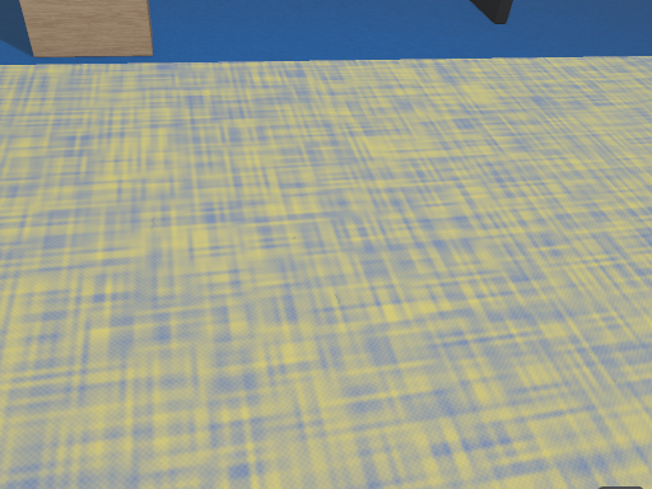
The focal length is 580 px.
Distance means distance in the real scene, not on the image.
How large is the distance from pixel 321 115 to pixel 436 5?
230.9cm

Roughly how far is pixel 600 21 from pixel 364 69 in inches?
98.31

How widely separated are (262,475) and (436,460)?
5.6 cm

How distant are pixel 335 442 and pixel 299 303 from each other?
6.1 cm

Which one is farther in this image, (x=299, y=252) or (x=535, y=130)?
(x=535, y=130)

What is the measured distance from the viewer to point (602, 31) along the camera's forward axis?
93.22 inches

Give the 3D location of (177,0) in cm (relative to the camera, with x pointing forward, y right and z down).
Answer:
(219.6, -56.4, -92.8)

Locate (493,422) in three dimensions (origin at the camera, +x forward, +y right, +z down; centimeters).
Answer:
(20.0, 5.8, 6.2)

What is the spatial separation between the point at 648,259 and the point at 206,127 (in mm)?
235

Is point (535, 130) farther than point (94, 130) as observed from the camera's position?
Yes

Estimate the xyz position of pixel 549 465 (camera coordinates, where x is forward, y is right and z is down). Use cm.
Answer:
(19.0, 7.4, 7.3)

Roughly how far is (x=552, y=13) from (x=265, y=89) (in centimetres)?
250.1

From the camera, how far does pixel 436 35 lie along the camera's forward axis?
2178mm

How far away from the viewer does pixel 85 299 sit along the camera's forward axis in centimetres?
22.4

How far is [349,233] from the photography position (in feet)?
0.875

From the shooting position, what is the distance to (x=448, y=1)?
2458mm

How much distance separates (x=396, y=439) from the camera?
0.629 feet

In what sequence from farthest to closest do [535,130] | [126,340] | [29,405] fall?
[535,130] > [126,340] > [29,405]

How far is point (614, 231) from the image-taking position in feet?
0.939

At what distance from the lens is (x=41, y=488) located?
170mm

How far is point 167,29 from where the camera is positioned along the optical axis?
6.545 feet

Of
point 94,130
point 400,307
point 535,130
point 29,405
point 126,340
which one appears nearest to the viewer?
point 29,405
